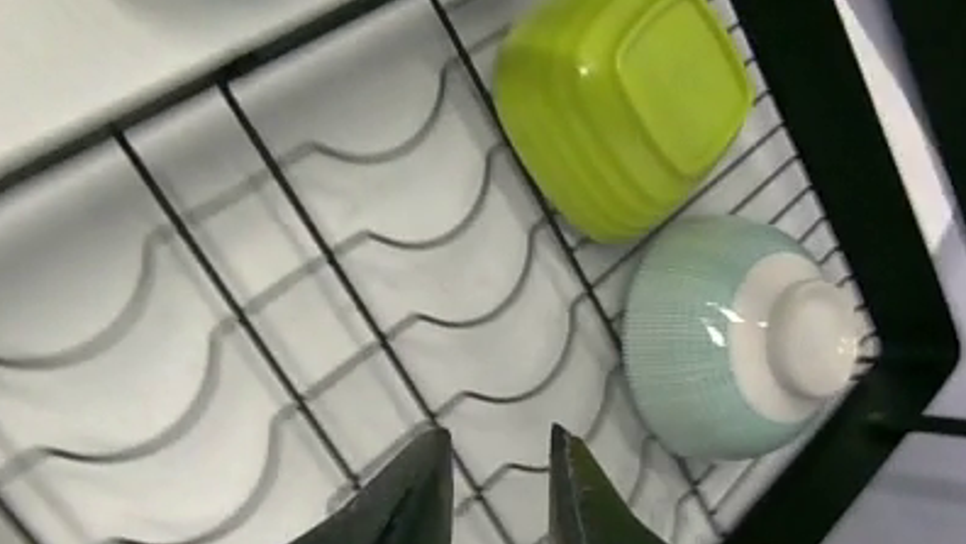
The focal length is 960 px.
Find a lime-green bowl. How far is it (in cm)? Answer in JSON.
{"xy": [623, 86], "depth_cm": 34.5}
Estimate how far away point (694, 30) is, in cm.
36.6
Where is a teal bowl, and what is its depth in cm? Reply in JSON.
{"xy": [737, 335], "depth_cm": 38.3}
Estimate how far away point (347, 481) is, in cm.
33.9
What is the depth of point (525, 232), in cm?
38.4
